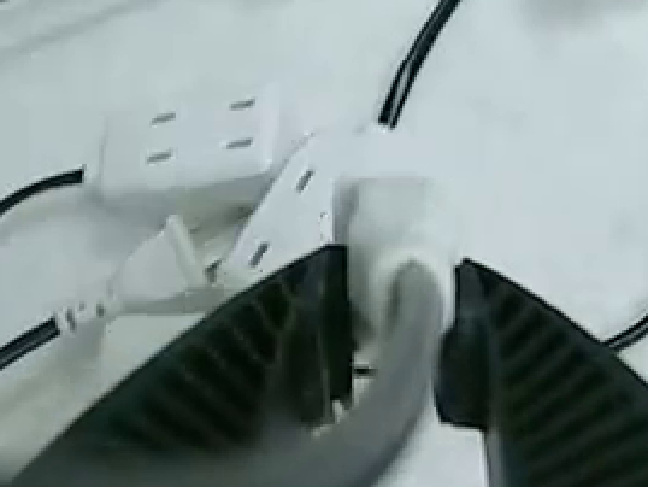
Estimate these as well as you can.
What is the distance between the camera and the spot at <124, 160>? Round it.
Roughly 0.29m from the viewpoint.

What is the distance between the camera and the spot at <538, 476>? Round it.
Roughly 0.10m from the viewpoint.

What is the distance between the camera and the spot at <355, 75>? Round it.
Roughly 0.31m from the viewpoint.

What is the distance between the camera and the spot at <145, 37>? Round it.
Roughly 0.34m from the viewpoint.

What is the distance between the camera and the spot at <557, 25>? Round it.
Roughly 0.29m from the viewpoint.

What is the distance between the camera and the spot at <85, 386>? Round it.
Roughly 0.29m from the viewpoint.

